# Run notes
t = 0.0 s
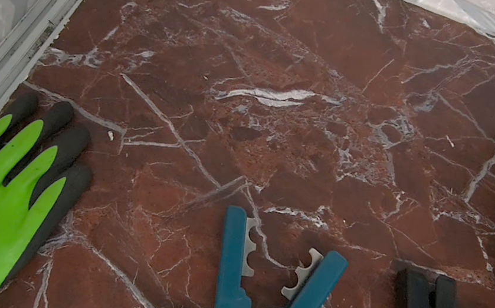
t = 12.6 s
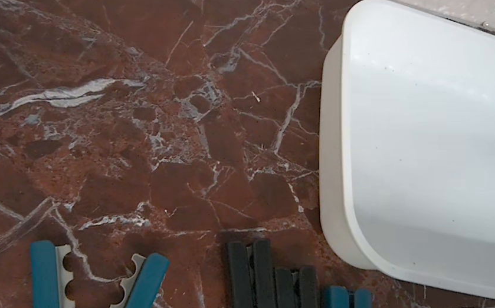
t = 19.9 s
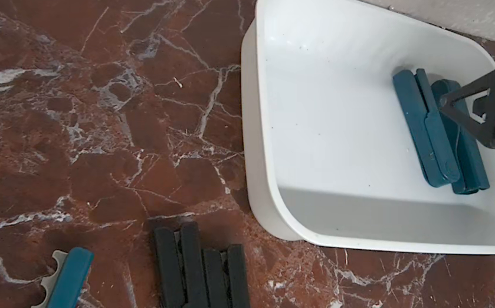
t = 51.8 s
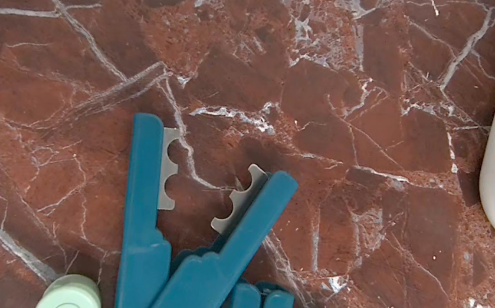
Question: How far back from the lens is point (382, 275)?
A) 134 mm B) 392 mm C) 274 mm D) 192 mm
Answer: C

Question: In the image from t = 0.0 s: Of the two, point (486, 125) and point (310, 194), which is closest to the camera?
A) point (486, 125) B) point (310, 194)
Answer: B

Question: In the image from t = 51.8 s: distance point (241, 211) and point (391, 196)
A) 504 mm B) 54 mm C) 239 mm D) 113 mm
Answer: D

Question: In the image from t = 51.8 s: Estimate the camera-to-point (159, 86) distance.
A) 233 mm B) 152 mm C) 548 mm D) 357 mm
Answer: A

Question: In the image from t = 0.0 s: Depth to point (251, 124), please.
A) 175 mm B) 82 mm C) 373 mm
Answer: C

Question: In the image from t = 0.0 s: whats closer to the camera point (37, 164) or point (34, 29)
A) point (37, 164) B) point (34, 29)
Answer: A

